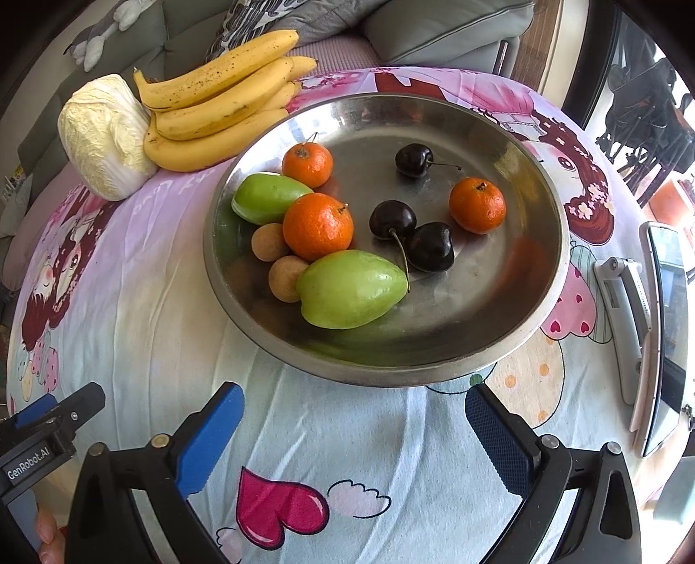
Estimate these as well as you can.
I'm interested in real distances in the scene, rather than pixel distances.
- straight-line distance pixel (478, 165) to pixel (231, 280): 8in.
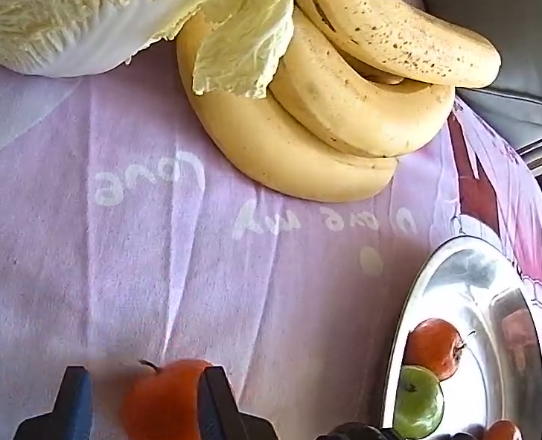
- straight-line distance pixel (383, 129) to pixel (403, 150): 1in.
